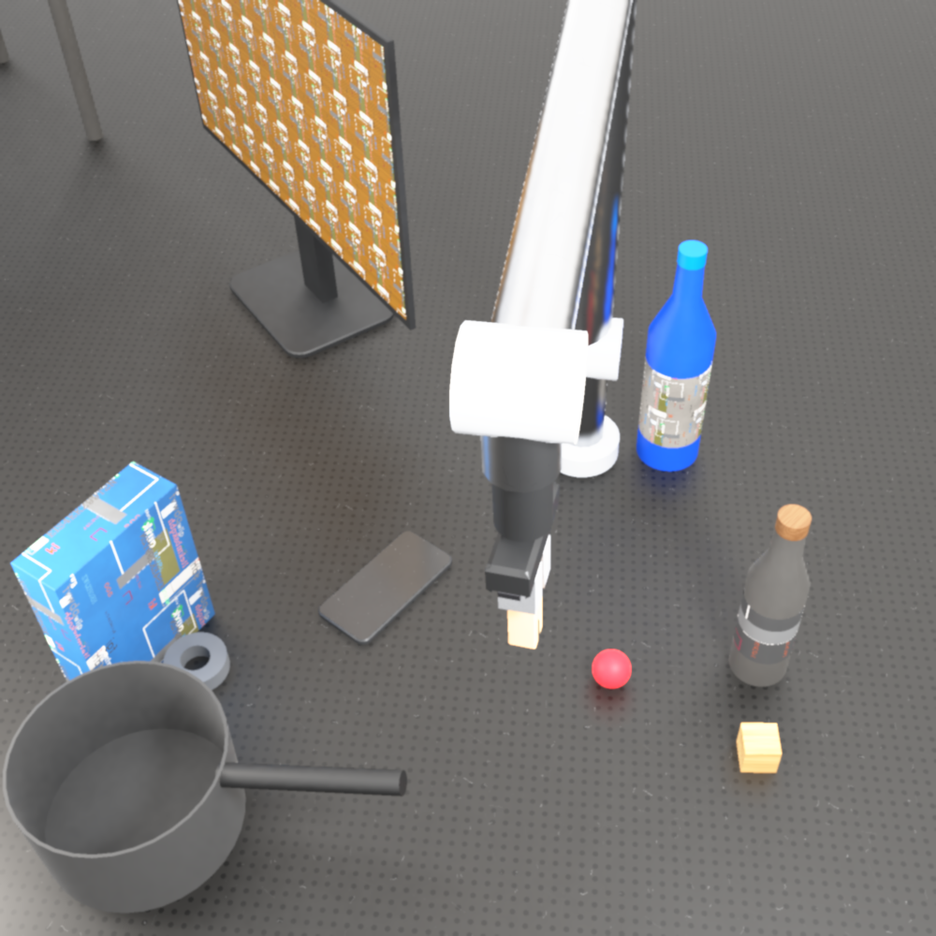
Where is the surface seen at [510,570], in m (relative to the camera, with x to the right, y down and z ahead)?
(0.029, 0.069, 0.795)

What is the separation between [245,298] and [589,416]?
582mm

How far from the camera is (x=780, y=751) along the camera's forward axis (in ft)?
3.73

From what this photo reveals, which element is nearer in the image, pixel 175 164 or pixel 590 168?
pixel 590 168

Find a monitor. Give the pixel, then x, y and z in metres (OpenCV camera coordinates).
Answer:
(314, 155), at (-0.189, -0.383, 1.452)

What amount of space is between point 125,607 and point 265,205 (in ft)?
2.95

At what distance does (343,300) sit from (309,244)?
9.9cm

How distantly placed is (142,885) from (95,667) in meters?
0.23

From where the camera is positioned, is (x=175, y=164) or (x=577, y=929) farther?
(x=175, y=164)

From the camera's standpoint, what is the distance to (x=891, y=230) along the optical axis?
1.79 metres

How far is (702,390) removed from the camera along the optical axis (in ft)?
4.49

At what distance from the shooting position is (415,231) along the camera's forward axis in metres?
1.82

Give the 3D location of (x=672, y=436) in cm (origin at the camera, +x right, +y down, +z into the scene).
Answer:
(24.3, -3.7, 140.7)

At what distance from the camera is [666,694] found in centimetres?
122.6

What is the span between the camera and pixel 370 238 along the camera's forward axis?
1.41m

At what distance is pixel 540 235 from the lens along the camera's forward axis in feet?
2.56

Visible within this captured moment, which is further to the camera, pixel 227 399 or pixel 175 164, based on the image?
pixel 175 164

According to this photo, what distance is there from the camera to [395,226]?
1.33 meters
